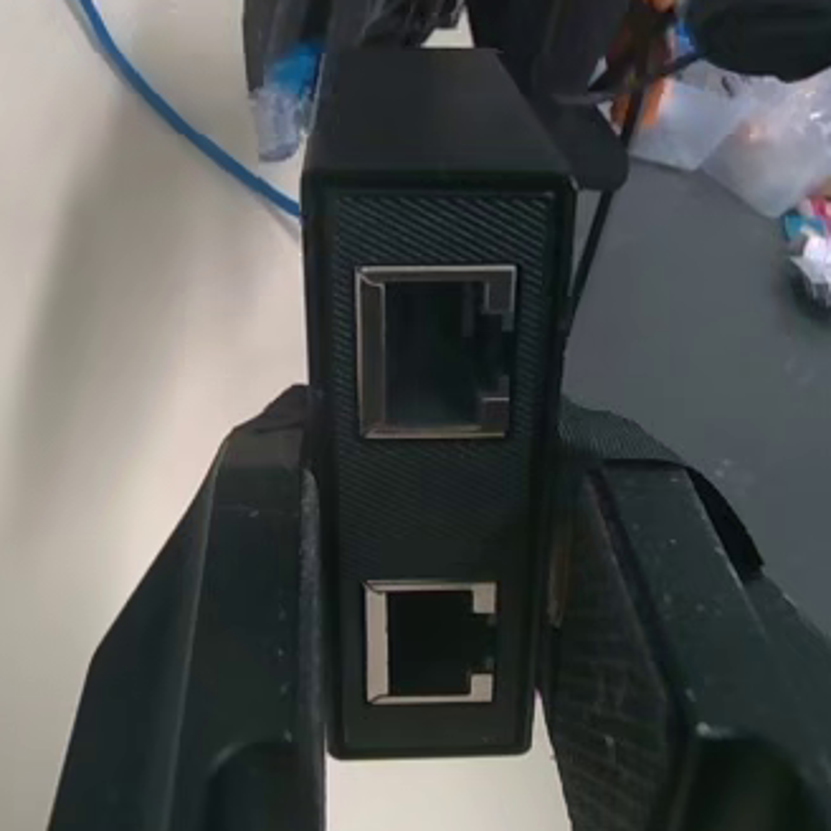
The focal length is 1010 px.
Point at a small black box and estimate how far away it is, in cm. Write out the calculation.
Location: (437, 196)
Endpoints: (315, 402), (556, 402)
Size in pixels = 556 - 315 = 241 px
Real size ≈ 1.9 cm
Distance from the camera = focal length * real size / size in pixels = 1010 * 1.9 / 241 = 8.0 cm
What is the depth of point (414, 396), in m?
0.081
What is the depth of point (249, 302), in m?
0.316
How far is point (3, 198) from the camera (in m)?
0.303
